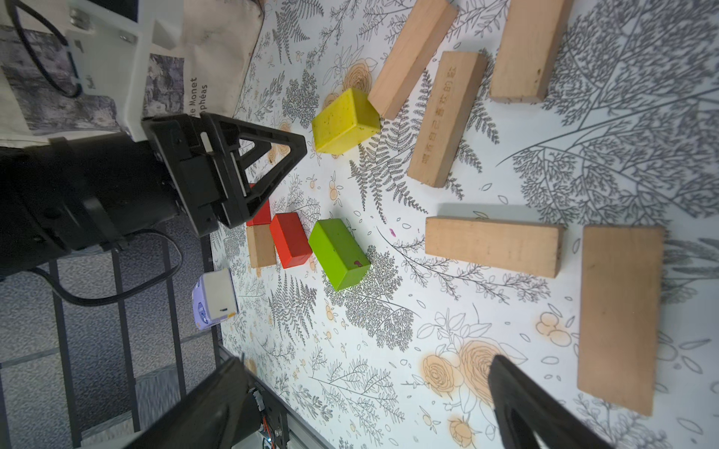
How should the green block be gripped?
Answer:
Close the gripper gently on two opposite sides of the block, then lift it straight up.
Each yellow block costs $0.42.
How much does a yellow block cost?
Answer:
A yellow block costs $0.42.
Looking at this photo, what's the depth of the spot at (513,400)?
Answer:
Approximately 7.0 cm.
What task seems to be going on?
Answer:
Picking up or arranging blocks
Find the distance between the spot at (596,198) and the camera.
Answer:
Depth: 12.3 cm.
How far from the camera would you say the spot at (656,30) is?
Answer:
10.6 cm or so.
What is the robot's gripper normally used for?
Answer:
It is used for grasping and moving objects.
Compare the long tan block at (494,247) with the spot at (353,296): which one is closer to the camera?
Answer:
The long tan block at (494,247) is closer to the camera.
